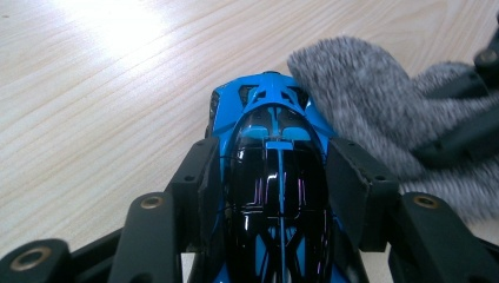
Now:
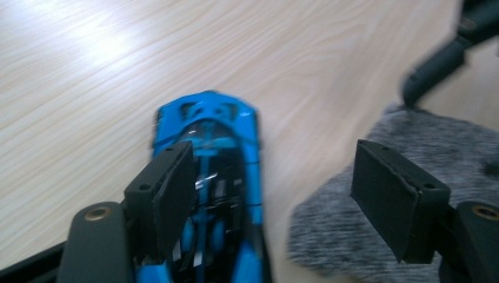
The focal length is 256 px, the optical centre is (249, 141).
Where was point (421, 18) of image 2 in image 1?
out of view
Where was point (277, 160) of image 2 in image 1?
hidden
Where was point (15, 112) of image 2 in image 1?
[50, 91]
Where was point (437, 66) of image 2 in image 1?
moved
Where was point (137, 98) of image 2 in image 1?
[182, 79]
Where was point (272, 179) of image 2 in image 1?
hidden
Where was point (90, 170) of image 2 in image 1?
[130, 160]
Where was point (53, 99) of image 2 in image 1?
[90, 78]
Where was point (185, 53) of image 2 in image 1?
[235, 31]
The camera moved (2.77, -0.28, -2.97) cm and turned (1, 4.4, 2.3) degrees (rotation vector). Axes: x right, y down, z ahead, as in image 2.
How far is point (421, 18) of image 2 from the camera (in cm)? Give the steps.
Match in image 1: out of view, so can't triangulate
Depth ≈ 29.6 cm
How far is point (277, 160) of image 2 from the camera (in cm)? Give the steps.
Match in image 1: hidden, so can't triangulate
Depth ≈ 18.0 cm
